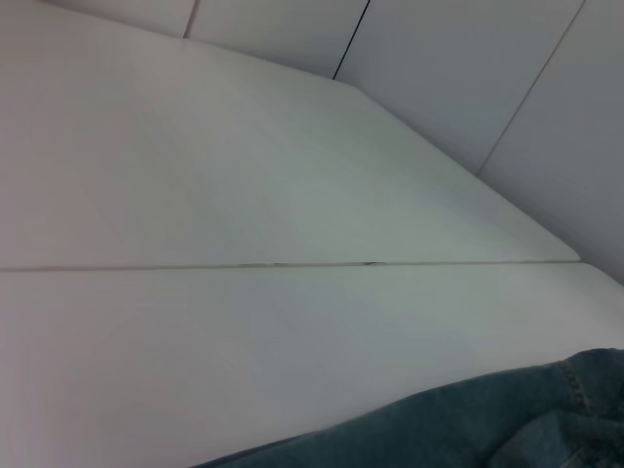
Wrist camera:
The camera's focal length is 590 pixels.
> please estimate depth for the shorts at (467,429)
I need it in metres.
Somewhere near 0.368 meters.
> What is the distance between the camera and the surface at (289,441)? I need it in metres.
The surface at (289,441) sits about 0.310 meters away.
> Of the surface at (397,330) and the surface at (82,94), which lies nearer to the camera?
The surface at (397,330) is in front.
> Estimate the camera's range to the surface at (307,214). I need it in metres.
Estimated at 0.568 meters.
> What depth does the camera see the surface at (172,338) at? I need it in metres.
Its depth is about 0.343 meters.
